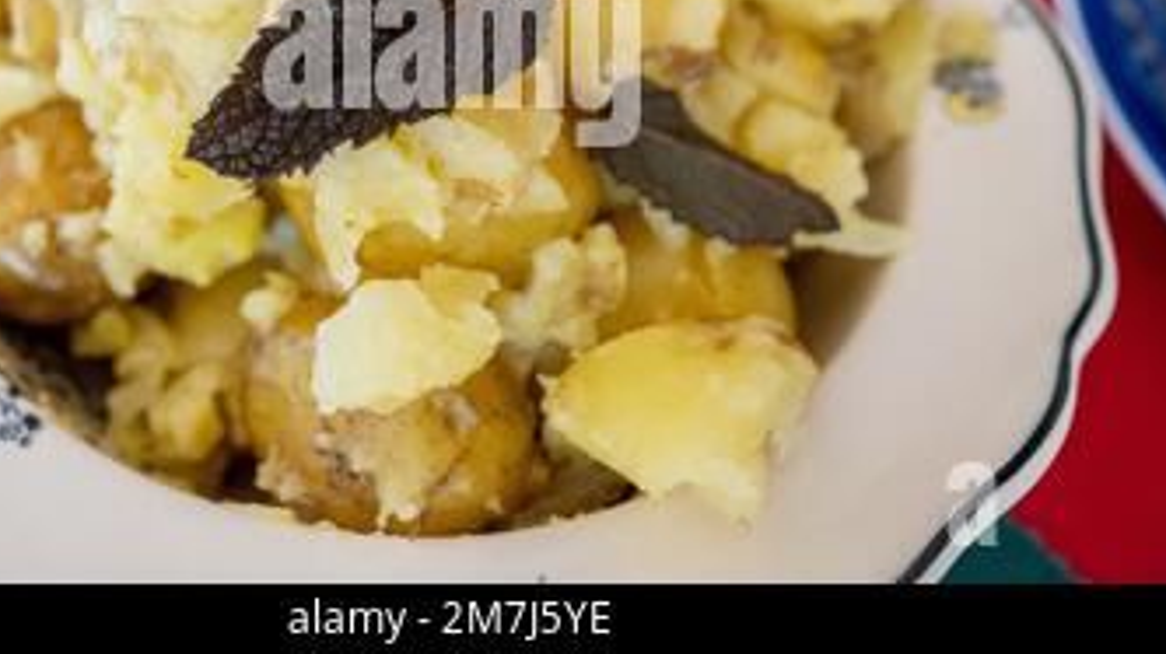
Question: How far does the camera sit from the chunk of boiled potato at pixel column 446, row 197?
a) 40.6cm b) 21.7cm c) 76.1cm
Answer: a)

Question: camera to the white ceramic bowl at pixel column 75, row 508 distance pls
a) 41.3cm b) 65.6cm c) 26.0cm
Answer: a)

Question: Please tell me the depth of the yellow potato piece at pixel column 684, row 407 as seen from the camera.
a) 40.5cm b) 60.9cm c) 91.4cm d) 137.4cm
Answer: a)

